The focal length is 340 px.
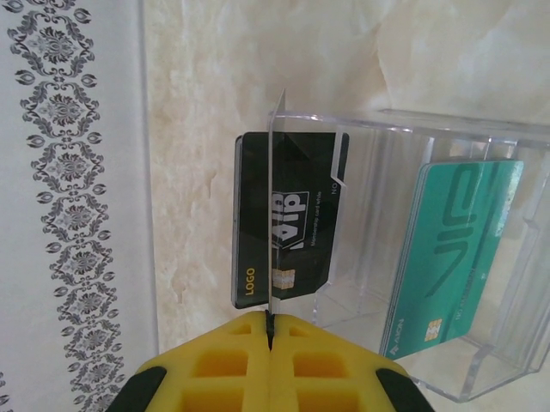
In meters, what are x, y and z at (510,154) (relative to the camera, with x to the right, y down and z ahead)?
(0.100, -0.023, 0.139)

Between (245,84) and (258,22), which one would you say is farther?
(245,84)

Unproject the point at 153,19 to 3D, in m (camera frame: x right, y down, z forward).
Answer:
(-0.108, -0.177, 0.313)

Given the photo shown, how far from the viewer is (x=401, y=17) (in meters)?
0.16

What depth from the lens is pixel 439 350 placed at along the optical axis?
0.593 ft

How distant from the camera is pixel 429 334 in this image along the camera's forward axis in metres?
0.15

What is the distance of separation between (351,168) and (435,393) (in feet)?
0.44

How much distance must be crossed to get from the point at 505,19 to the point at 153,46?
291mm

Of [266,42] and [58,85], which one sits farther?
[58,85]

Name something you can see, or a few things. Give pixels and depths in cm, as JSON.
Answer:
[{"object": "thin sheet", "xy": [269, 215], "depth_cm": 15.3}]

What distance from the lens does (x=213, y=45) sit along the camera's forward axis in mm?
261

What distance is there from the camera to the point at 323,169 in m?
0.16

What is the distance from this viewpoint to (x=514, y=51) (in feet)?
0.44

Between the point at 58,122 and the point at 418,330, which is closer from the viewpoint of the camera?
the point at 418,330

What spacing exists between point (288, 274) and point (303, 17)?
0.15 metres

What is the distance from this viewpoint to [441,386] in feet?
0.61

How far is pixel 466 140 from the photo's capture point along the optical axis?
145mm

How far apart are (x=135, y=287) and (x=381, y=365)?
0.46 metres
